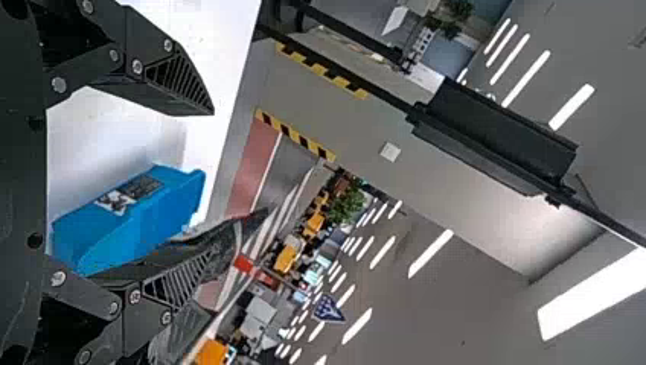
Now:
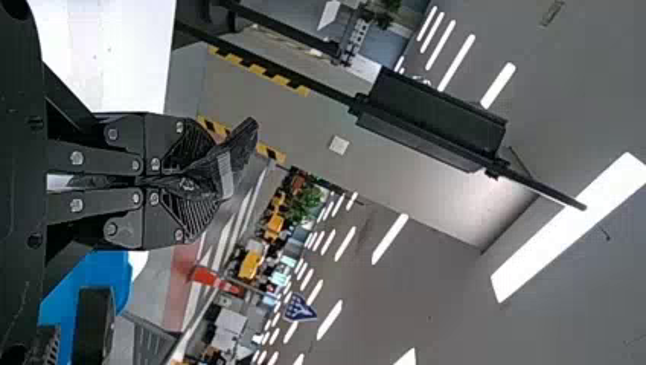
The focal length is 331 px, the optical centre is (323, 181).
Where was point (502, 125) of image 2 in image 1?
[572, 150]
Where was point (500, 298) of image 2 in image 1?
[545, 337]
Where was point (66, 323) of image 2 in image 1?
hidden
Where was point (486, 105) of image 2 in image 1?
[555, 127]
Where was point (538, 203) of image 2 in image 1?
[604, 238]
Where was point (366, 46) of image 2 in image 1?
[429, 55]
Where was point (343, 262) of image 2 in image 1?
[378, 271]
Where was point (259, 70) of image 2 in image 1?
[321, 70]
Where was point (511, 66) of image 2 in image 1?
[588, 87]
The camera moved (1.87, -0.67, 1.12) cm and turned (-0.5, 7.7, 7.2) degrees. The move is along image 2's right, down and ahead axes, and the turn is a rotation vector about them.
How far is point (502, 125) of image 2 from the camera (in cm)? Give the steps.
In image 1: (572, 150)
Lens distortion: small
With the camera's turn undone = (572, 150) rotated by (0.5, -7.7, -7.2) degrees = (503, 124)
Parallax in x = 503 - 502 = 1 px, too small to triangulate
Depth by eye: about 166.9 cm
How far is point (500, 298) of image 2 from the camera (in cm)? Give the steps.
In image 1: (545, 337)
Lens distortion: small
With the camera's turn undone = (545, 337) rotated by (0.5, -7.7, -7.2) degrees = (501, 298)
Parallax in x = 501 - 500 = 1 px, too small to triangulate
Depth by eye: about 238.3 cm
